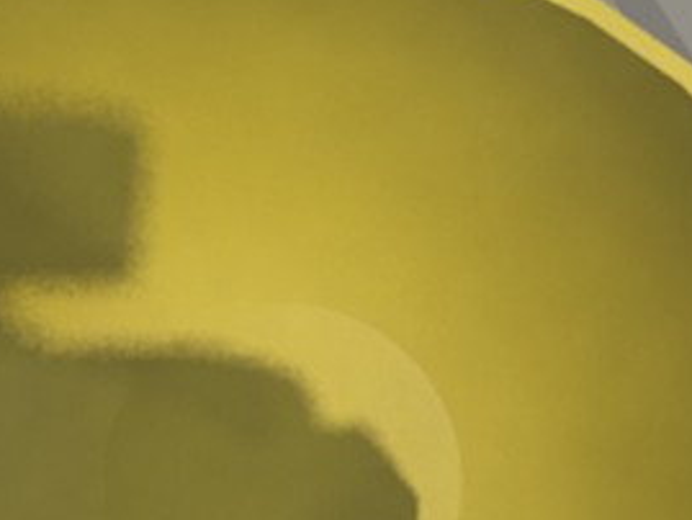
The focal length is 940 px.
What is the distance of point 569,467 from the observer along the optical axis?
194 millimetres

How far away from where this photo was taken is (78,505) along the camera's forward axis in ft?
0.656

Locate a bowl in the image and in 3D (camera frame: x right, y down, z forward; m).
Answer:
[276,335], at (-0.015, 0.017, 0.203)

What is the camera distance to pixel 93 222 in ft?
0.620

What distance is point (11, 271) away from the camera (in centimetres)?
18.5

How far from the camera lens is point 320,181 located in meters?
0.192
